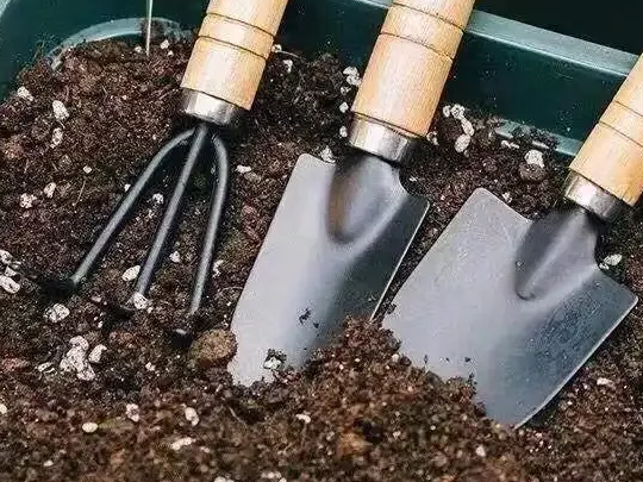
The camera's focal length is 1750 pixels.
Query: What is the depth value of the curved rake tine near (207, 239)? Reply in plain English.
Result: It's about 458 millimeters away.
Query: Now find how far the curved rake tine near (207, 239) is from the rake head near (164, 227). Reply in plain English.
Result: It comes to 12 millimeters.
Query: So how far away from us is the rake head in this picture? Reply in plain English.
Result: The rake head sits about 457 millimeters away.
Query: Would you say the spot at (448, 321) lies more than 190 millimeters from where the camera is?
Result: Yep
